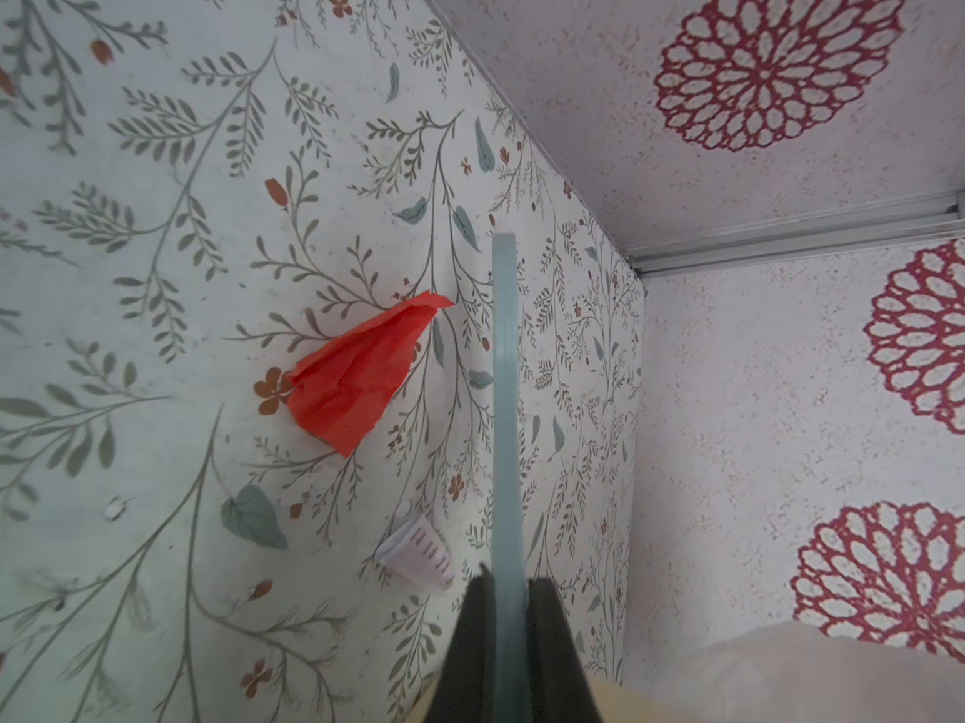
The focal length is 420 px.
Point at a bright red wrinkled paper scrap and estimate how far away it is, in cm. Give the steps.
Pixel: (349, 378)
Opposite edges: (310, 433), (397, 304)
Size in pixels = √((397 − 310)² + (433 − 304)²) = 156 px
Actual size ≈ 6.9 cm
Depth = focal length × actual size / size in pixels = 420 × 6.9 / 156 = 18.6 cm
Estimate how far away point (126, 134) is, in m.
0.142
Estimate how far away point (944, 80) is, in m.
0.330
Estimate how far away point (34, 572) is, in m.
0.123
